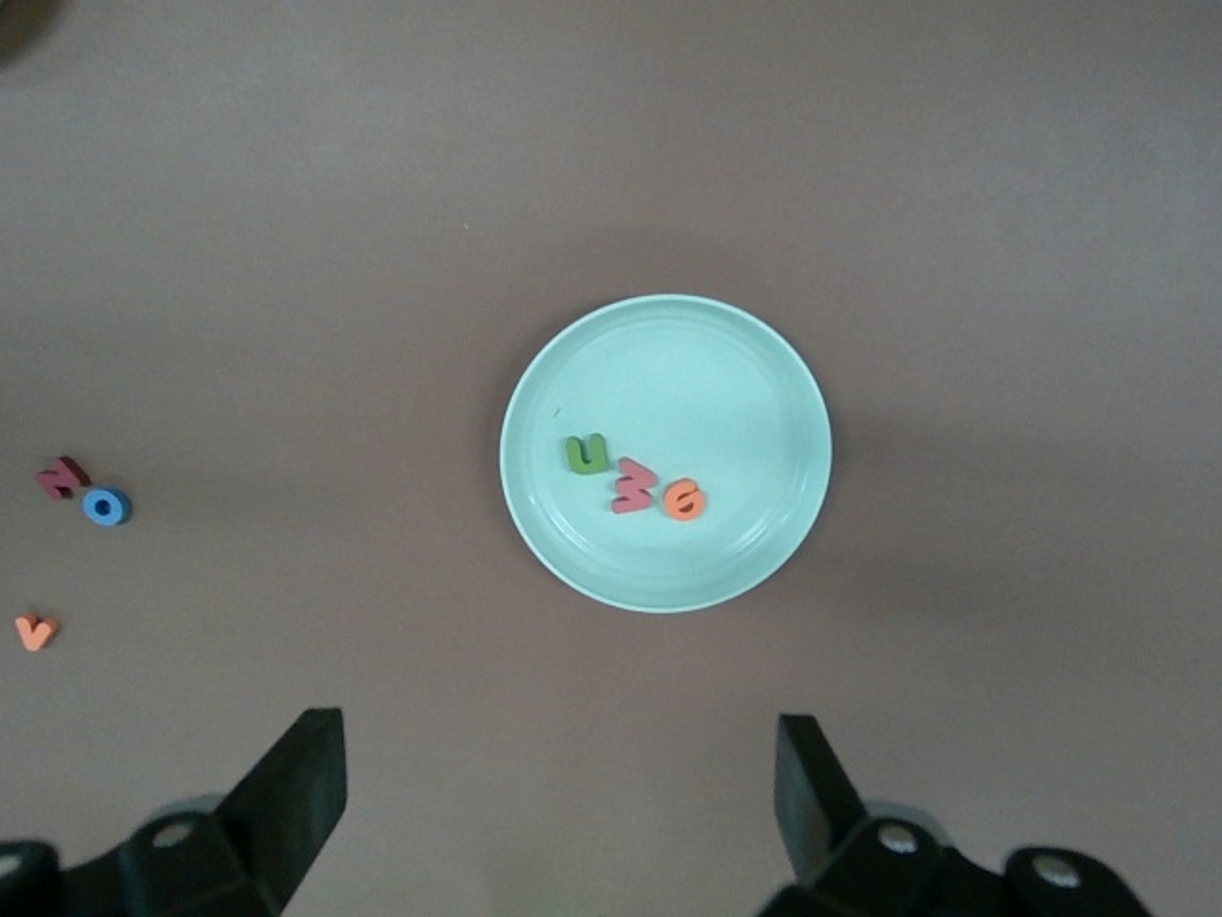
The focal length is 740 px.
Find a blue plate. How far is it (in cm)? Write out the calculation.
Position in the image: (694, 392)
Edge pixels: (501, 453), (829, 453)
Size in the image = 829 - 501 = 328 px
Actual size: about 19.7 cm
Distance = focal length * actual size / size in the image = 740 * 19.7 / 328 = 44.4 cm
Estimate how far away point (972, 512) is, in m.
0.476
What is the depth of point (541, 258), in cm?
43.6
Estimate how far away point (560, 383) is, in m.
0.448
